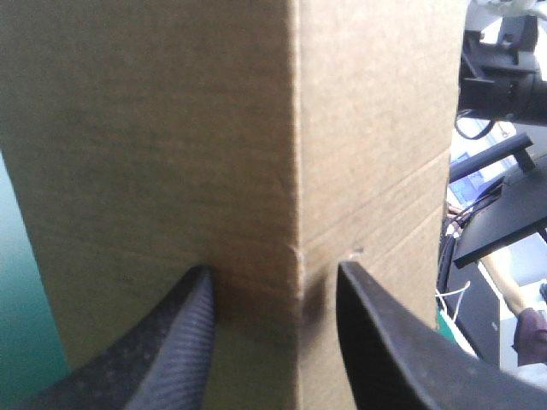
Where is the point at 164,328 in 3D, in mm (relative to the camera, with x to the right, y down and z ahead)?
(-21, 28, 83)

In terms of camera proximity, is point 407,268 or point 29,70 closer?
point 29,70

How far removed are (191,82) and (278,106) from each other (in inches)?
0.94

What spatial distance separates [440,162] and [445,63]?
45 mm

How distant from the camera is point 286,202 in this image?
0.330 ft

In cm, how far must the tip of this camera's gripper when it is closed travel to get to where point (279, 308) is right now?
0.9

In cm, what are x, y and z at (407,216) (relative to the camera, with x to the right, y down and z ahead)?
(5.5, 1.3, 17.0)

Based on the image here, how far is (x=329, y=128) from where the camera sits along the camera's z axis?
0.352ft

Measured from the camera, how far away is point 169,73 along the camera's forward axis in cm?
10.5

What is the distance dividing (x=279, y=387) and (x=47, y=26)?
0.398 ft

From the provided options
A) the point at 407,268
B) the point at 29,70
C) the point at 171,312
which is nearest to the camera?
the point at 171,312

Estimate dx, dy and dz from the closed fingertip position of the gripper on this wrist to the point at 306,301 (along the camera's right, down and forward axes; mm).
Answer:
(8, 0, -8)

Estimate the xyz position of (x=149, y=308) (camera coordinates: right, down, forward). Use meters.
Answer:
(-0.039, 0.040, 0.136)

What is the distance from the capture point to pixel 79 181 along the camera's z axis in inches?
5.26

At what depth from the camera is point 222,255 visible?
115 millimetres

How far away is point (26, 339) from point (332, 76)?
0.340 metres

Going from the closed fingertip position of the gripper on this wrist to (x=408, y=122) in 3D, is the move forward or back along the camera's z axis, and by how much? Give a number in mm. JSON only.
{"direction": "forward", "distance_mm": 34}

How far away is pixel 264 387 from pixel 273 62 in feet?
0.297

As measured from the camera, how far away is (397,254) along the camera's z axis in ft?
0.551

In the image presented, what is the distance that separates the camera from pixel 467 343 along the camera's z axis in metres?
0.926

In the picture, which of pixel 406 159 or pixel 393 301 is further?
pixel 406 159

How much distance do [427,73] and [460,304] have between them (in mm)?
934

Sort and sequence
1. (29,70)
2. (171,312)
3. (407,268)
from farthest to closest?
(407,268), (29,70), (171,312)

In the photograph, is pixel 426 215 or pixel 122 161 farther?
pixel 426 215

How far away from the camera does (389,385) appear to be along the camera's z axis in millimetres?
74

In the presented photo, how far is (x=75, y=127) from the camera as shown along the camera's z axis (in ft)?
0.416

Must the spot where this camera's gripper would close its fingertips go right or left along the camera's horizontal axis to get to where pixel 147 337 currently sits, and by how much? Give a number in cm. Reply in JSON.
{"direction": "left", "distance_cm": 2.5}
